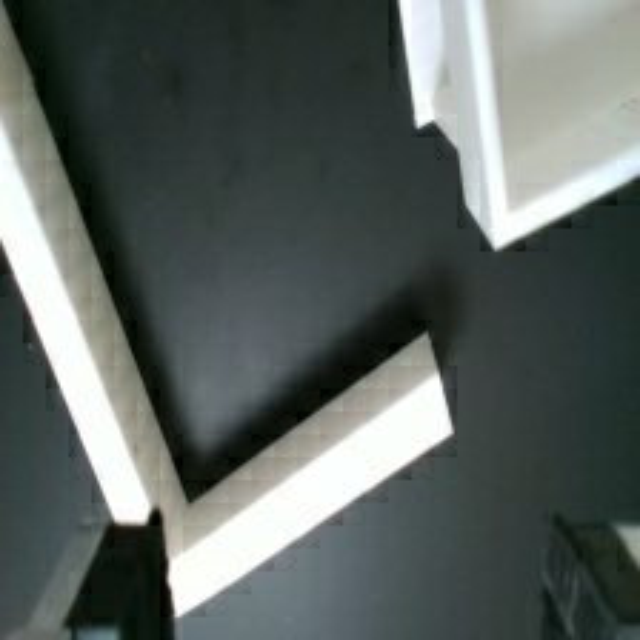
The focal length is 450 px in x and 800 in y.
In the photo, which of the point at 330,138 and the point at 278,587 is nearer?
the point at 330,138

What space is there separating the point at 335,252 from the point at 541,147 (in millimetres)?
126

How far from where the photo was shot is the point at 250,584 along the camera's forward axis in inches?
11.07

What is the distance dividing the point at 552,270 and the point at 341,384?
4.59 inches

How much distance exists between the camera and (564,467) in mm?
260

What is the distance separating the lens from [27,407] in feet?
0.853

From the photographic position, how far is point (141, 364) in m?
0.253

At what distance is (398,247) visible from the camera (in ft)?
0.776

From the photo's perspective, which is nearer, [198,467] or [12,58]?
[12,58]

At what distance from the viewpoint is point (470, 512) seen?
0.267m

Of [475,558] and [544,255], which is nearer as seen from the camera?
[544,255]

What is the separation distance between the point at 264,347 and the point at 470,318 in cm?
11.2

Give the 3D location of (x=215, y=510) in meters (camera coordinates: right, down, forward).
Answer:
(-0.061, 0.061, 0.253)

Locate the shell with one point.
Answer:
(530, 98)

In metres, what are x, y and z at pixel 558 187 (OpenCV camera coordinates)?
(0.053, -0.016, 0.104)

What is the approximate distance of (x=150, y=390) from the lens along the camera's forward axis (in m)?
0.256

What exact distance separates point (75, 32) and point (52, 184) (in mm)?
43

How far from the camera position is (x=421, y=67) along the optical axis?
217 millimetres
